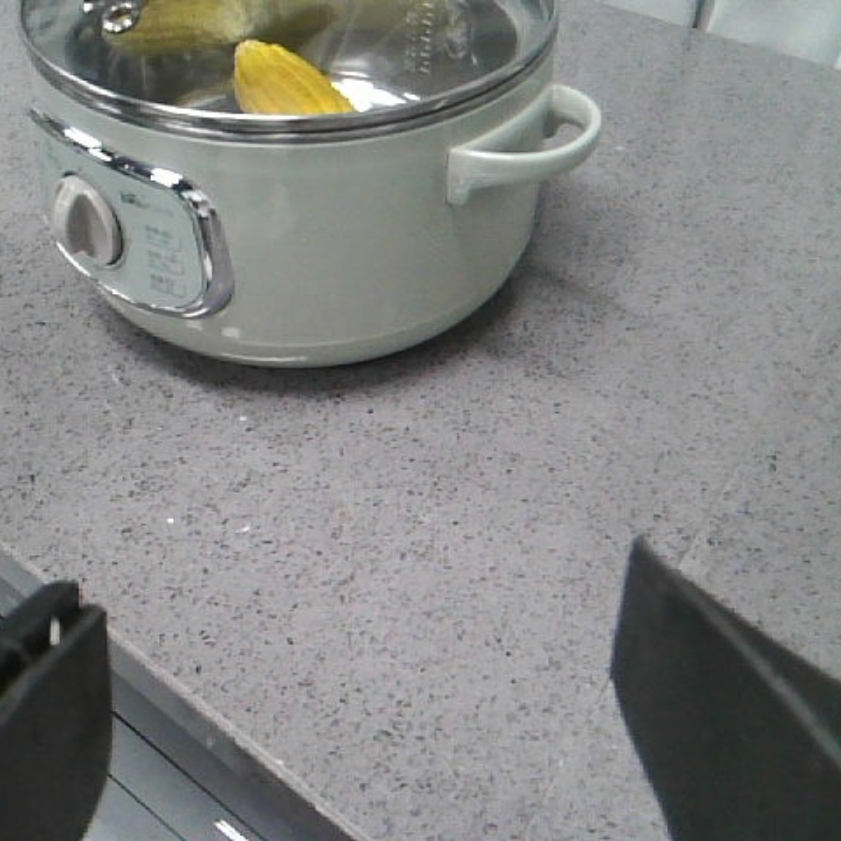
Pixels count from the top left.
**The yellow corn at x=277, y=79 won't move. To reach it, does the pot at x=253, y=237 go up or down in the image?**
up

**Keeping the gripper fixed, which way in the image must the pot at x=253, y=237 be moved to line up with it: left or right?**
right

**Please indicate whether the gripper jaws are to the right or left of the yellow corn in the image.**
right

